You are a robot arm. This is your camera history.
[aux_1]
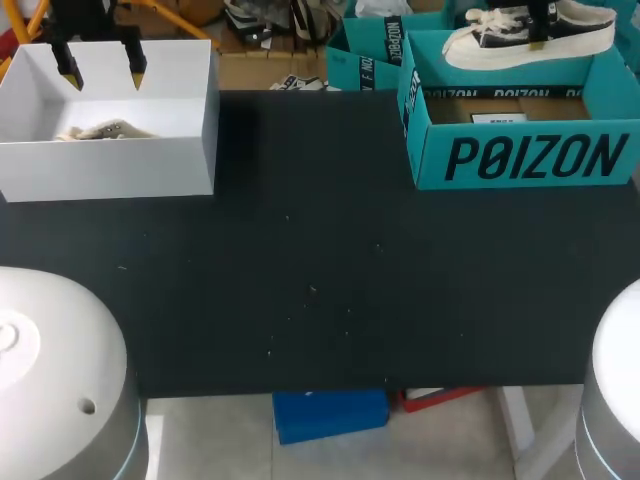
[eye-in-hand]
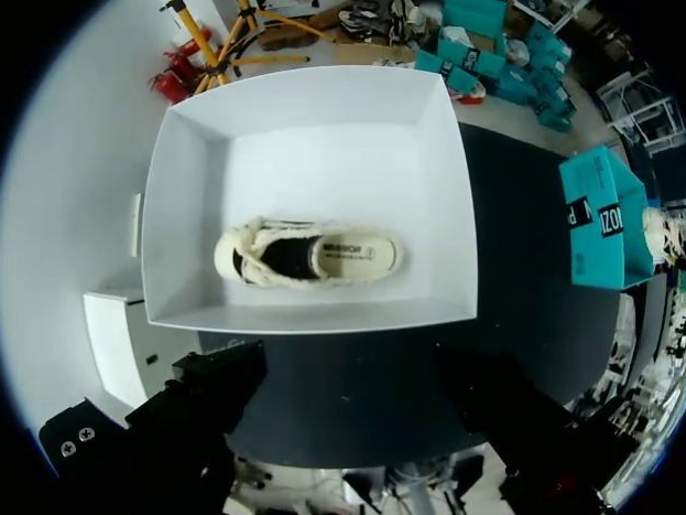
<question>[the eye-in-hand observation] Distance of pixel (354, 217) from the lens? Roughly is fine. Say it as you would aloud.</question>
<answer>three hundred forty-two millimetres</answer>
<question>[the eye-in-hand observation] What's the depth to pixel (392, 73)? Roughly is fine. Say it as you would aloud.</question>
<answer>two hundred twelve millimetres</answer>
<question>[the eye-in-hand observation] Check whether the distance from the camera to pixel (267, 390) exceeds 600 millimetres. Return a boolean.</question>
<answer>false</answer>
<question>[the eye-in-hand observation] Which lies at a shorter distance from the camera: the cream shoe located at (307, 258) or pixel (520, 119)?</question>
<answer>the cream shoe located at (307, 258)</answer>
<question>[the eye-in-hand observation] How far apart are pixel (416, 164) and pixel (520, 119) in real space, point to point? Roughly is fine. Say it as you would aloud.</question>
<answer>one thousand seven hundred three millimetres</answer>
